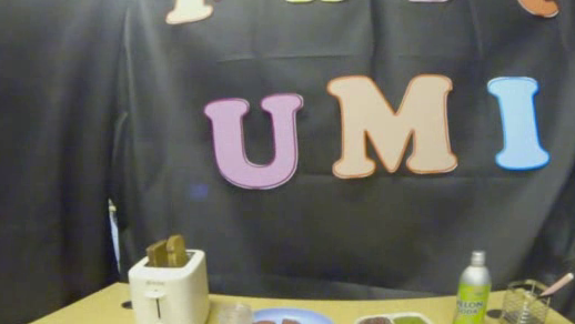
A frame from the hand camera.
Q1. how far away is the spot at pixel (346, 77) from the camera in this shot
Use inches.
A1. Approximately 40.7 in.

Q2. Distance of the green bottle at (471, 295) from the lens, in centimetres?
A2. Approximately 53.9 cm.

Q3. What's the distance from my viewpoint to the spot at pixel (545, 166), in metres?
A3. Approximately 0.823 m.

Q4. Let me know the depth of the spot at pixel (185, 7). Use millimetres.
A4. Approximately 1244 mm.

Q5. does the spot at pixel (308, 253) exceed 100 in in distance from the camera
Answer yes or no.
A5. No.

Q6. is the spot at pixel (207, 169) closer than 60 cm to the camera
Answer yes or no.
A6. No.

